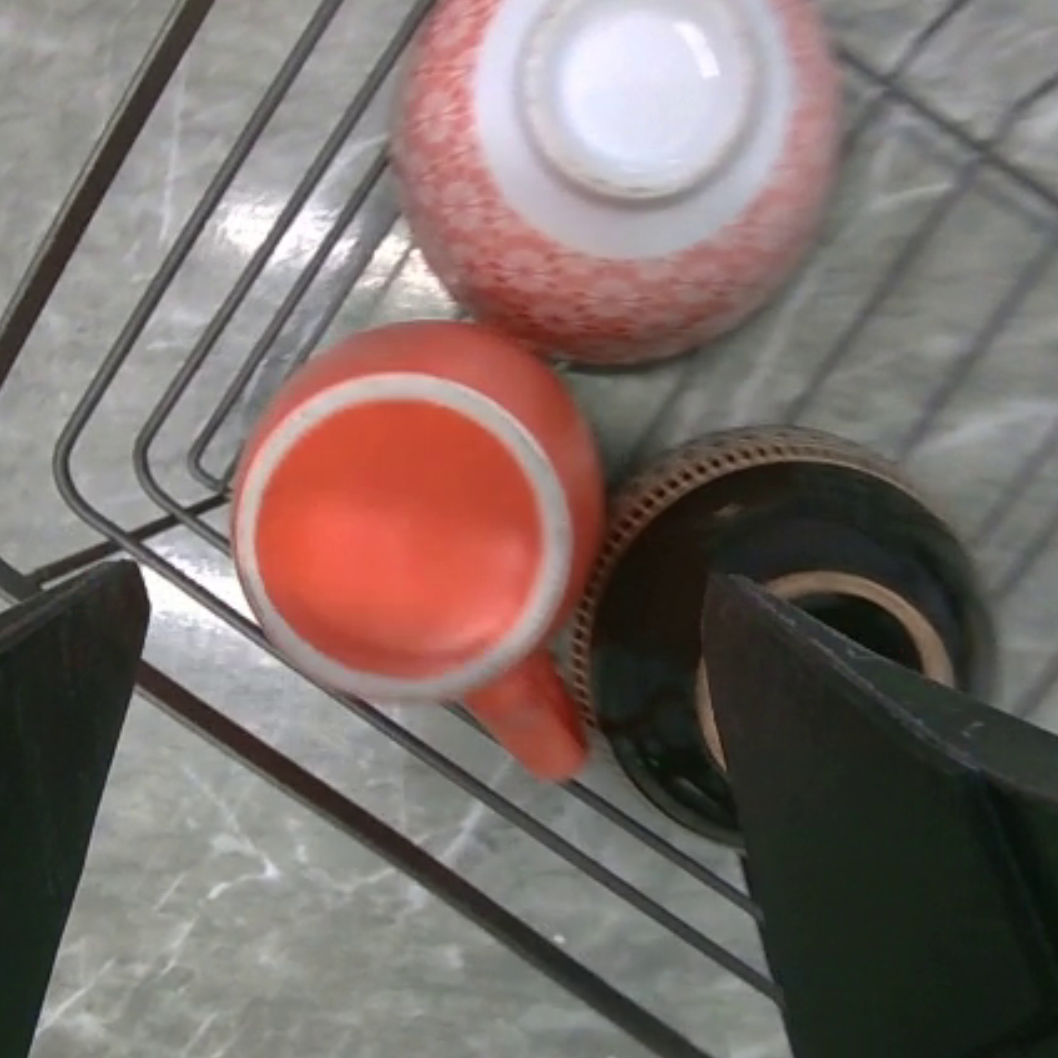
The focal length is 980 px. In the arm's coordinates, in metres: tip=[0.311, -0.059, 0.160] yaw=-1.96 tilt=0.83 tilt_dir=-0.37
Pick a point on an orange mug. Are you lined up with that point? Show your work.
Orange mug: at (417, 505)
Going straight down, the gripper lands at: (429, 573)
Offset right in the image ≈ -0.002 m
Offset up in the image ≈ 0.012 m
Image right, in the arm's axes = (cos(yaw), sin(yaw)) = (cos(-1.96), sin(-1.96)) = (-0.379, -0.925)
Image up, in the arm's axes = (-sin(yaw), cos(yaw)) = (0.925, -0.379)
Move = offset right * image right + offset up * image up = -0.002 * (-0.379, -0.925) + 0.012 * (0.925, -0.379) = (0.012, -0.003) m
Target = tip + move = (0.311, -0.059) + (0.012, -0.003) = (0.323, -0.062) m
Length of the move = sqrt(0.012^2 + (-0.003)^2) = 0.012 m
Lined up (within 0.02 m)? 0.012 < 0.02, so yes
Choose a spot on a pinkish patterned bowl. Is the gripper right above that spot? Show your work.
Pinkish patterned bowl: at (622, 93)
Going straight down, the gripper lands at: (429, 573)
Offset right in the image ≈ 0.037 m
Offset up in the image ≈ 0.095 m
Image right, in the arm's axes = (cos(yaw), sin(yaw)) = (cos(-1.96), sin(-1.96)) = (-0.379, -0.925)
Image up, in the arm's axes = (-sin(yaw), cos(yaw)) = (0.925, -0.379)
Move = offset right * image right + offset up * image up = 0.037 * (-0.379, -0.925) + 0.095 * (0.925, -0.379) = (0.074, -0.070) m
Target = tip + move = (0.311, -0.059) + (0.074, -0.070) = (0.385, -0.129) m
Length of the move = sqrt(0.074^2 + (-0.070)^2) = 0.102 m
Lined up (within 0.02 m)? 0.102 >= 0.02, so no
